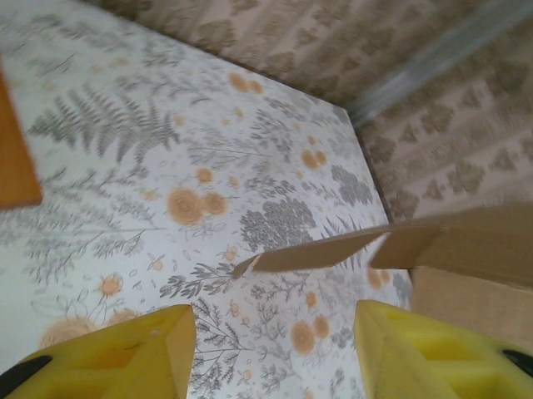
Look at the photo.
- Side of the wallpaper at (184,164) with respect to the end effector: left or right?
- Left, judging by the image.
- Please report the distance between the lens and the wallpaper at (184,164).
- Roughly 39.9 cm from the viewpoint.
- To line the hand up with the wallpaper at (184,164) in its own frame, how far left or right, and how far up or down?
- It's 10.7 cm left and 6.3 cm down.
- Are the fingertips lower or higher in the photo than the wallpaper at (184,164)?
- The fingertips are lower in the photo.
